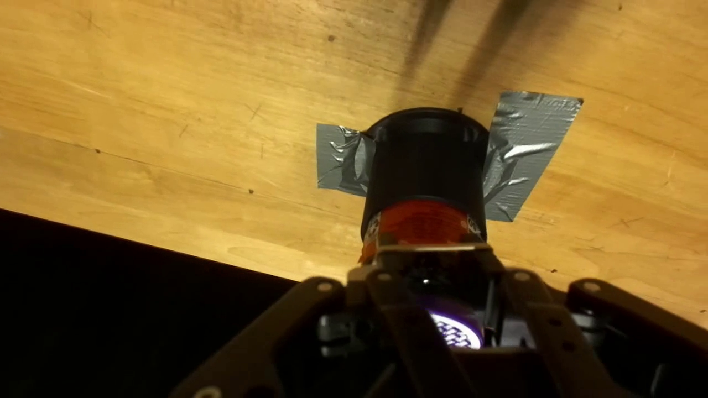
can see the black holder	Yes.
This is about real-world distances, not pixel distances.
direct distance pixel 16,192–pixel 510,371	52.0 centimeters.
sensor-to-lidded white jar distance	Not in the image.
